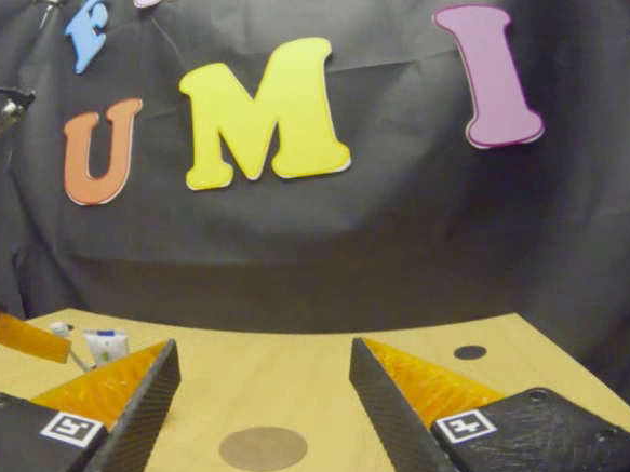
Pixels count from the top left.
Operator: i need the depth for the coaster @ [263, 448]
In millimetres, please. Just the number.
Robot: 318
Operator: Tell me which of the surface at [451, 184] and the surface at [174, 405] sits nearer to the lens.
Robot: surface at [174, 405]
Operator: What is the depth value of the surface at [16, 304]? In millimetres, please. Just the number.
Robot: 934
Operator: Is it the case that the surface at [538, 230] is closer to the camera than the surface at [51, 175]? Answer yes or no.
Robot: Yes.
